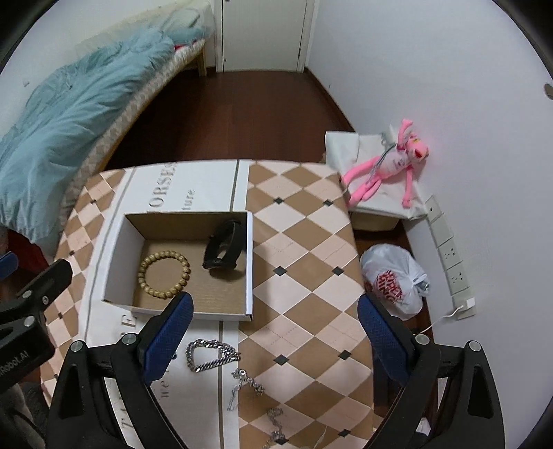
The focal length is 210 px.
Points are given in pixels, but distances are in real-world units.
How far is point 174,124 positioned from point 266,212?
1.283 m

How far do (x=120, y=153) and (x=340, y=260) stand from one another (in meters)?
1.426

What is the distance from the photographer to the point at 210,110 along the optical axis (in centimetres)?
128.3

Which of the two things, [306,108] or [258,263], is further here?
[306,108]

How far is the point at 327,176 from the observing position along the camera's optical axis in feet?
1.283

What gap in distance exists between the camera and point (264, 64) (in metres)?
1.733

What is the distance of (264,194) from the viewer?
0.356 meters

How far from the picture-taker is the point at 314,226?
0.332 m

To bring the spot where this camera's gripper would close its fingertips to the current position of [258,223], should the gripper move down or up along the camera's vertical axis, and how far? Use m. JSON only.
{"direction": "up", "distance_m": 0.054}

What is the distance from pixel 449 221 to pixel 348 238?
20.20 inches

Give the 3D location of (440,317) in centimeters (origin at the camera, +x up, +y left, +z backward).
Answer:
(-30.0, -59.9, -55.6)

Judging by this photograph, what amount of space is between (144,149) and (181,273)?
46.34 inches

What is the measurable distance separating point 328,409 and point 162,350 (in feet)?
0.818

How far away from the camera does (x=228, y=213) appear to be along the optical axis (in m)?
0.250

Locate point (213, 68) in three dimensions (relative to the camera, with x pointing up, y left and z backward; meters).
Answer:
(1.770, 0.651, -1.689)

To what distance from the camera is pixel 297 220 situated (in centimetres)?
33.6

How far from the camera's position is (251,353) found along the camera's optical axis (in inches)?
9.30

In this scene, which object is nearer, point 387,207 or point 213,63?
point 387,207

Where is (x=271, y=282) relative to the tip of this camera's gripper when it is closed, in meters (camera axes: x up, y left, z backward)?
(-0.028, 0.005, -0.155)

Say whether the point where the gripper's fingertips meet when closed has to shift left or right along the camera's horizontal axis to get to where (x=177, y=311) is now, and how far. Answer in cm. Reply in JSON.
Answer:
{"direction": "left", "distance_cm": 4.7}

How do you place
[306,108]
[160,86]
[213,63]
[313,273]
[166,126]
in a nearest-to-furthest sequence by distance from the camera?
[313,273] → [160,86] → [166,126] → [306,108] → [213,63]

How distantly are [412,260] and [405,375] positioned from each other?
28.54 inches

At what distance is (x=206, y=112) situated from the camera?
49.84 inches

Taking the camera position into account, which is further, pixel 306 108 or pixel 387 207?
pixel 306 108

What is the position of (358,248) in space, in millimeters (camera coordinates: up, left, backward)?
(-55, -338, -817)

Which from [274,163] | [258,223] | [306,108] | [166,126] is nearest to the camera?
[258,223]

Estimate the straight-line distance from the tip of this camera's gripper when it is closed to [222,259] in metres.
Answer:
0.133
